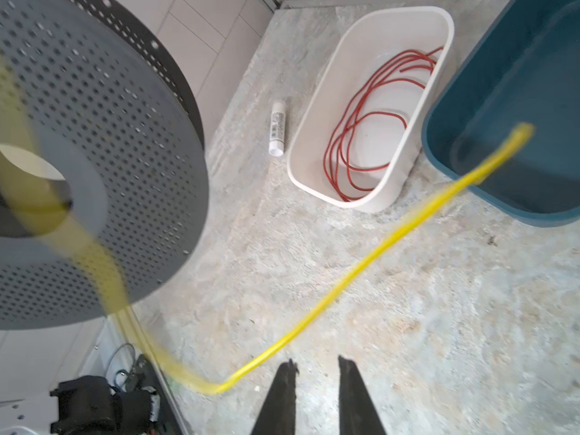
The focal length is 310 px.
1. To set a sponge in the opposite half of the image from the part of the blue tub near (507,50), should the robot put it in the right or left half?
left
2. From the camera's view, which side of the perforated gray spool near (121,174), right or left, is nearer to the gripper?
right
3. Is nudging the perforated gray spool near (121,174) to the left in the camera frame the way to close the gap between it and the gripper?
no
